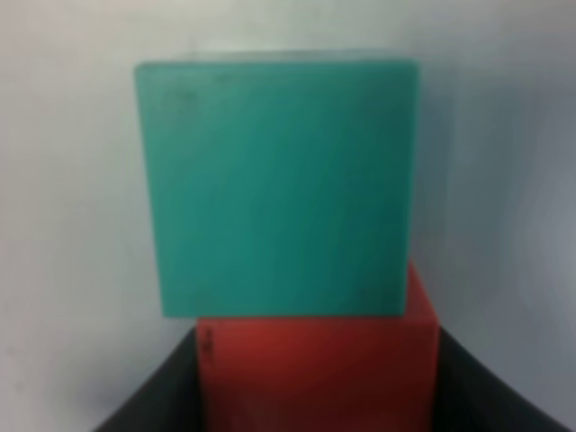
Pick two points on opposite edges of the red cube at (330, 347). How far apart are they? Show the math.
Physical span ≈ 4.1 cm
Opposite edges: (198, 347), (437, 347)
Span in pixels = 437 − 198 = 239 px
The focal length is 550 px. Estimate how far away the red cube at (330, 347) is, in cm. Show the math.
Distance from the camera = focal length × physical span ÷ span in pixels = 550 × 4.1 ÷ 239 = 9.4 cm
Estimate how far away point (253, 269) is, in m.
0.087
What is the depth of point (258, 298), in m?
0.089
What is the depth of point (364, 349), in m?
0.094
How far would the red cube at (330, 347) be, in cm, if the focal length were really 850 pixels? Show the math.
Distance from the camera = focal length × physical span ÷ span in pixels = 850 × 4.1 ÷ 239 = 14.6 cm
